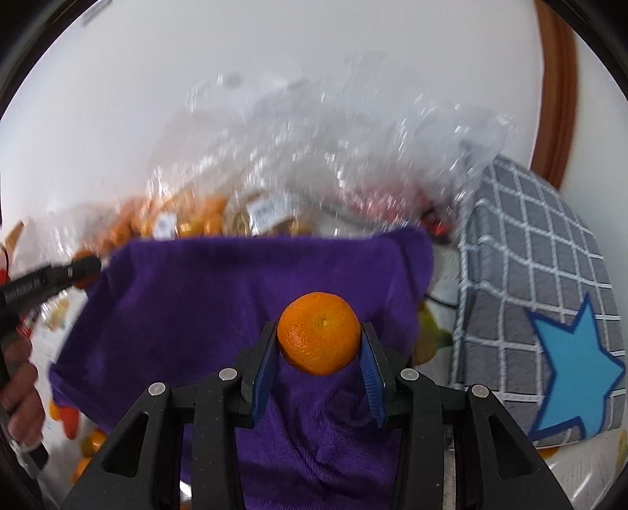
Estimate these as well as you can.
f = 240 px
Is the purple towel at (171, 312) nearer to the camera than the small orange at (317, 328), or the other way round?
Answer: small orange
Quick check: width of the small orange at (317, 328), in inches? Digits only.
Answer: 1.5
So how far is the small orange at (317, 328) from the purple towel at (171, 312), in inches? Digits only.
Answer: 7.0
